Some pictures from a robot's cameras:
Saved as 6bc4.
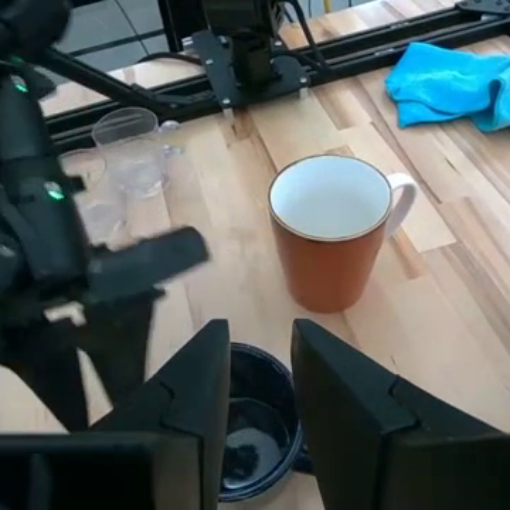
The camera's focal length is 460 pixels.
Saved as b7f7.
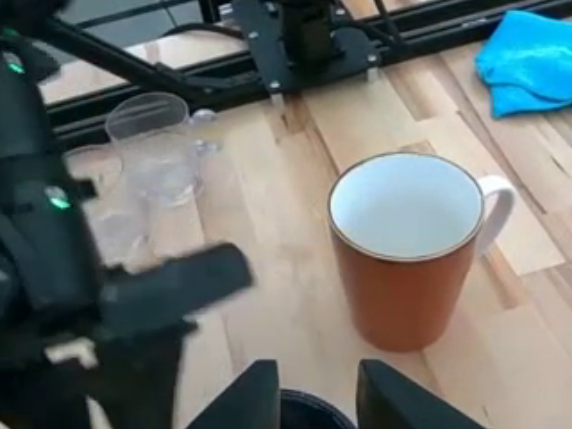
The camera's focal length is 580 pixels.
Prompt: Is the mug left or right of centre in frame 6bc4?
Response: right

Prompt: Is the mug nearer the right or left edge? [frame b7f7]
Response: right

